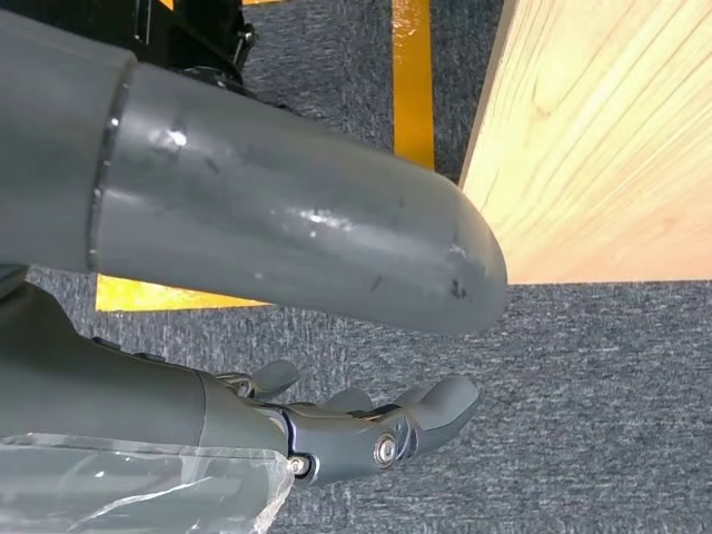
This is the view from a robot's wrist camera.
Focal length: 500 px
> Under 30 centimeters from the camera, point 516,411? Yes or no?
no
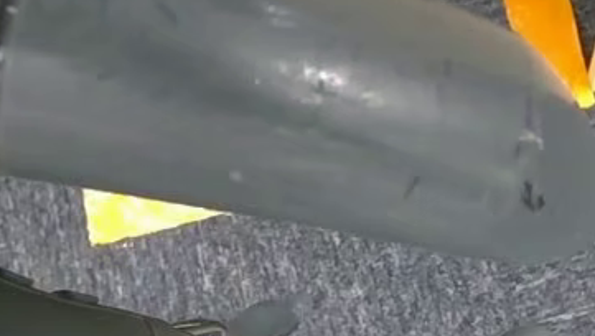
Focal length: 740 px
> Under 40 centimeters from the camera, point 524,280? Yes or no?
no
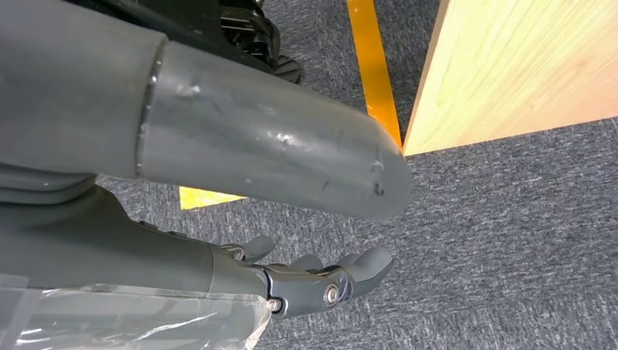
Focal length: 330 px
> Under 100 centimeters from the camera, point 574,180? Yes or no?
yes
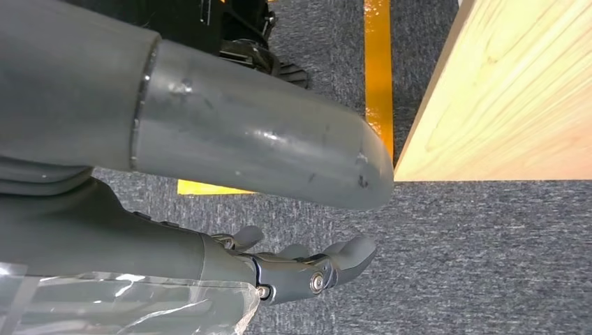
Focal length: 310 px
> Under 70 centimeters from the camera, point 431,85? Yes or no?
yes
